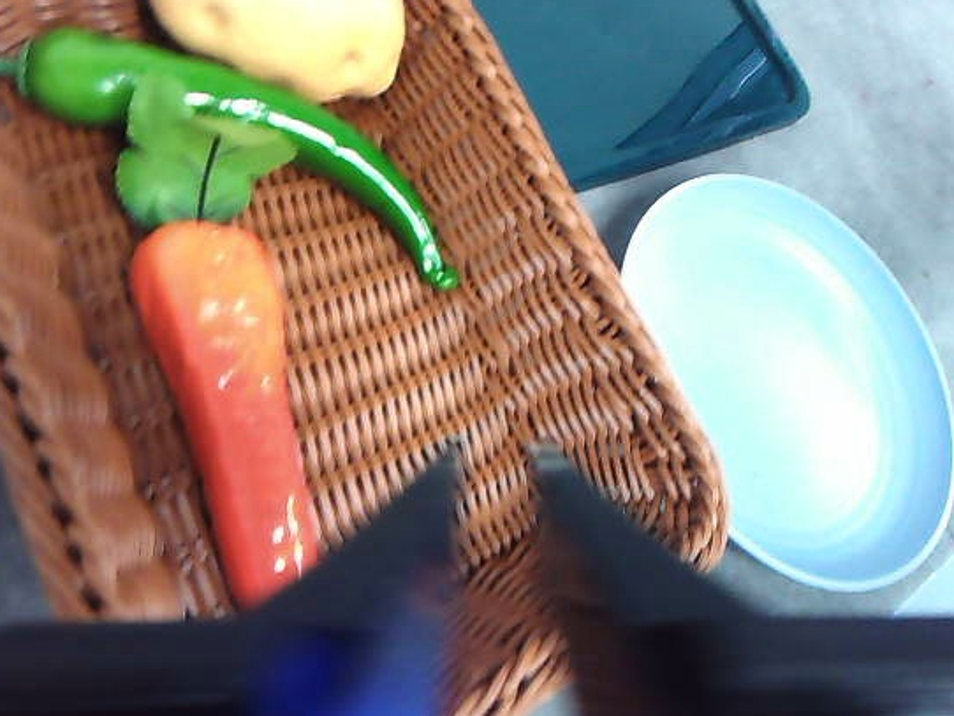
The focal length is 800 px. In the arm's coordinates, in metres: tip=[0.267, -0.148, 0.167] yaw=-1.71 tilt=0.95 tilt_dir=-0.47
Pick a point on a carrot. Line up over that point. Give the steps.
Carrot: at (201, 277)
Where the gripper would land: (303, 606)
Error right in the image ≈ -0.050 m
Error up in the image ≈ 0.084 m
Image right, in the arm's axes = (cos(yaw), sin(yaw)) = (cos(-1.71), sin(-1.71)) = (-0.139, -0.990)
Image up, in the arm's axes = (-sin(yaw), cos(yaw)) = (0.990, -0.139)
Move = error right × image right + error up × image up = -0.050 × (-0.139, -0.990) + 0.084 × (0.990, -0.139) = (0.090, 0.038) m
New position = tip + move = (0.267, -0.148) + (0.090, 0.038) = (0.357, -0.110) m
Distance to move = √(0.090² + 0.038²) = 0.098 m
Lined up before the move (within 0.02 m)? 0.098 ≥ 0.02, so no
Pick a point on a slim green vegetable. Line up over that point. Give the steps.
Slim green vegetable: at (76, 73)
Where the gripper would land: (303, 606)
Error right in the image ≈ -0.100 m
Error up in the image ≈ 0.149 m
Image right, in the arm's axes = (cos(yaw), sin(yaw)) = (cos(-1.71), sin(-1.71)) = (-0.139, -0.990)
Image up, in the arm's axes = (-sin(yaw), cos(yaw)) = (0.990, -0.139)
Move = error right × image right + error up × image up = -0.100 × (-0.139, -0.990) + 0.149 × (0.990, -0.139) = (0.161, 0.078) m
New position = tip + move = (0.267, -0.148) + (0.161, 0.078) = (0.428, -0.070) m
Distance to move = √(0.161² + 0.078²) = 0.179 m
Lined up before the move (within 0.02 m)? 0.179 ≥ 0.02, so no
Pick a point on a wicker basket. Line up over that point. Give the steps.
Wicker basket: at (534, 350)
Where the gripper would land: (303, 606)
Error right in the image ≈ 0.071 m
Error up in the image ≈ 0.093 m
Image right, in the arm's axes = (cos(yaw), sin(yaw)) = (cos(-1.71), sin(-1.71)) = (-0.139, -0.990)
Image up, in the arm's axes = (-sin(yaw), cos(yaw)) = (0.990, -0.139)
Move = error right × image right + error up × image up = 0.071 × (-0.139, -0.990) + 0.093 × (0.990, -0.139) = (0.082, -0.083) m
New position = tip + move = (0.267, -0.148) + (0.082, -0.083) = (0.349, -0.231) m
Distance to move = √(0.082² + (-0.083)²) = 0.117 m
Lined up before the move (within 0.02 m)? 0.117 ≥ 0.02, so no
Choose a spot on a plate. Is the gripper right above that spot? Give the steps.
Plate: at (792, 338)
Where the gripper would land: (303, 606)
Error right in the image ≈ 0.232 m
Error up in the image ≈ 0.144 m
Image right, in the arm's axes = (cos(yaw), sin(yaw)) = (cos(-1.71), sin(-1.71)) = (-0.139, -0.990)
Image up, in the arm's axes = (-sin(yaw), cos(yaw)) = (0.990, -0.139)
Move = error right × image right + error up × image up = 0.232 × (-0.139, -0.990) + 0.144 × (0.990, -0.139) = (0.110, -0.250) m
New position = tip + move = (0.267, -0.148) + (0.110, -0.250) = (0.377, -0.398) m
Distance to move = √(0.110² + (-0.250)²) = 0.273 m
Lined up (within 0.02 m)? 0.273 ≥ 0.02, so no
